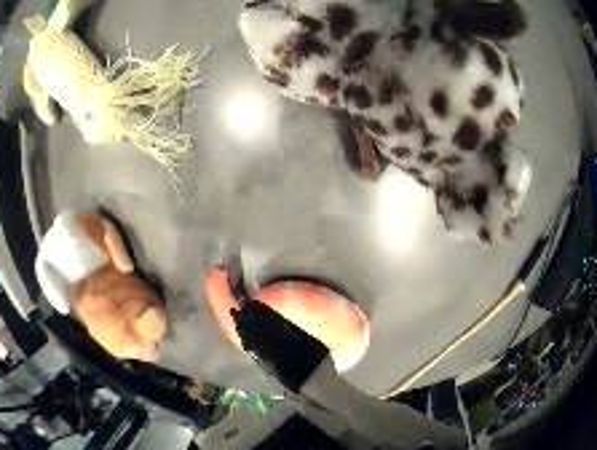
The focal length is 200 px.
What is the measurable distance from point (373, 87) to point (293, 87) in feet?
0.128

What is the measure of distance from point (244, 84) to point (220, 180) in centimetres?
7.6

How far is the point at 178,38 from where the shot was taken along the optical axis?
0.096 m

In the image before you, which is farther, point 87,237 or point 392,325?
point 392,325

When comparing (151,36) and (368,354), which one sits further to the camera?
(368,354)

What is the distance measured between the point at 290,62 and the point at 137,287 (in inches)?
9.18

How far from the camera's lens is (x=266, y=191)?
0.149 m

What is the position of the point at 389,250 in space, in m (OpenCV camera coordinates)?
(0.076, 0.023, 0.167)

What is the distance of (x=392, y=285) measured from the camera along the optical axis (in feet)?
0.594

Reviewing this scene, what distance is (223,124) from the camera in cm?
12.8

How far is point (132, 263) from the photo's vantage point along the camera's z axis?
0.168 meters

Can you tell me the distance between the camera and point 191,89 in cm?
11.6

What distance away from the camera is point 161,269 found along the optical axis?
0.185m

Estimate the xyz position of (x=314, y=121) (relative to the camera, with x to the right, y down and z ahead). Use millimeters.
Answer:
(13, -70, 128)

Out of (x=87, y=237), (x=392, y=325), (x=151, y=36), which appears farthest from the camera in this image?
(x=392, y=325)

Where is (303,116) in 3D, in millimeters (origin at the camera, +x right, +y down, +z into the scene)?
(6, -74, 127)

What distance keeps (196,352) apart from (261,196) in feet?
0.827

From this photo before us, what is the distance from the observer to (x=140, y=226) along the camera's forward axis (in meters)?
0.165

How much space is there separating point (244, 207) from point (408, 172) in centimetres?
11.5

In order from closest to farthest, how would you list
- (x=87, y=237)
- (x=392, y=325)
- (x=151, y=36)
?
(x=151, y=36), (x=87, y=237), (x=392, y=325)

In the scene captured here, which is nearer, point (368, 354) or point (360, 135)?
point (360, 135)

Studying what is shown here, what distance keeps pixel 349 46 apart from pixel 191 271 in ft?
0.693

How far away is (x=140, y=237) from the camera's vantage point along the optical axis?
17.0 cm
